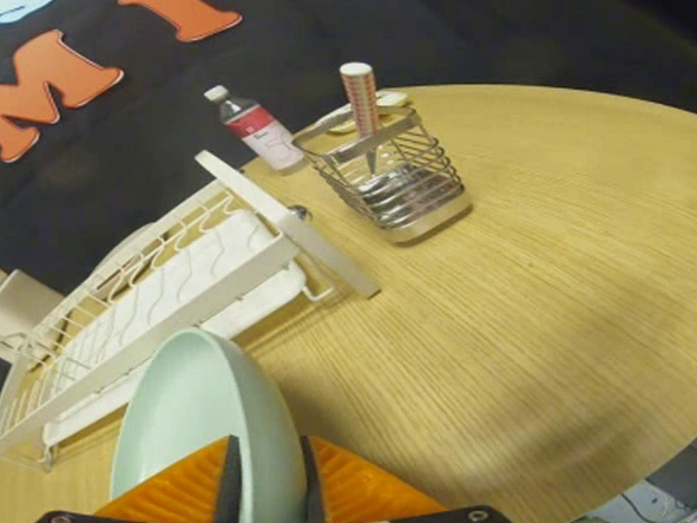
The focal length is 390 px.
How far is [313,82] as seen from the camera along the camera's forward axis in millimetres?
706

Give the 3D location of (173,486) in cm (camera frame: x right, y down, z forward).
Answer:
(-4.6, 7.3, 8.3)

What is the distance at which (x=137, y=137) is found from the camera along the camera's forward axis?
0.640 meters

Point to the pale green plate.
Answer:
(199,412)

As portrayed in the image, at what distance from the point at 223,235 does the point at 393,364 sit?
0.280 m

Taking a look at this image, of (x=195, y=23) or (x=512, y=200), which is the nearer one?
(x=512, y=200)

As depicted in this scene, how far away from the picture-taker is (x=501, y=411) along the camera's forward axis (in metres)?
0.155

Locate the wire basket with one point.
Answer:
[394, 176]

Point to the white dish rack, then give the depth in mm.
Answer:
[188, 282], 378 mm

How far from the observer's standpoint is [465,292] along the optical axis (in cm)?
22.2

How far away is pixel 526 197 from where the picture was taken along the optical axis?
0.844 feet

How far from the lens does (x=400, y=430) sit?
0.172 metres

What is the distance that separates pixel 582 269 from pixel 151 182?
75.1 centimetres

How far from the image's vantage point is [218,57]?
2.024 ft

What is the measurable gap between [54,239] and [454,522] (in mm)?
904

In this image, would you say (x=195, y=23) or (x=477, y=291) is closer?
(x=477, y=291)

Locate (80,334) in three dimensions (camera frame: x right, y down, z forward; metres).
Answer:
(-0.380, 0.114, 0.449)

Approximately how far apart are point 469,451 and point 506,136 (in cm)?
31.4

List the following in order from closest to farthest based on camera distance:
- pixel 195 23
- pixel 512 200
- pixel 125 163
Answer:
pixel 512 200 < pixel 195 23 < pixel 125 163

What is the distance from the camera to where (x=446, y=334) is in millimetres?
205

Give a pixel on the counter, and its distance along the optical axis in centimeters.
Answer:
[553,318], 17.9 centimeters
